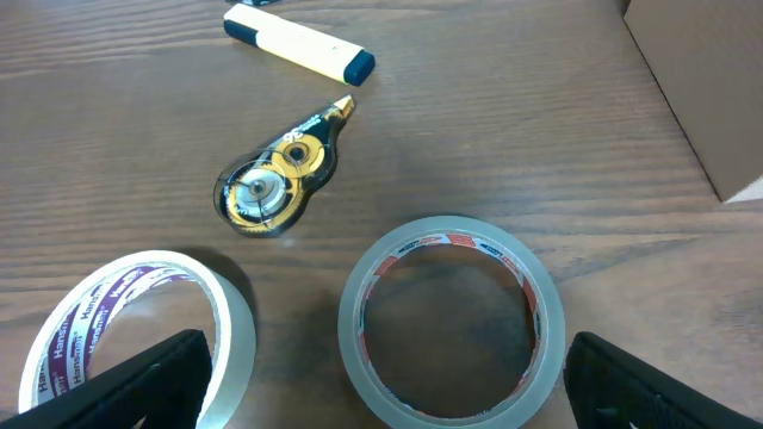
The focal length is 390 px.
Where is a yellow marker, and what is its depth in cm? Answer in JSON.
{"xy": [322, 53], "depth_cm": 24.3}
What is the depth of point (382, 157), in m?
0.217
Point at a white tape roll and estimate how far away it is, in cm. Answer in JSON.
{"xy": [444, 230], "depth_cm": 18.0}
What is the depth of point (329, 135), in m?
0.218
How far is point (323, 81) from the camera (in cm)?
24.8
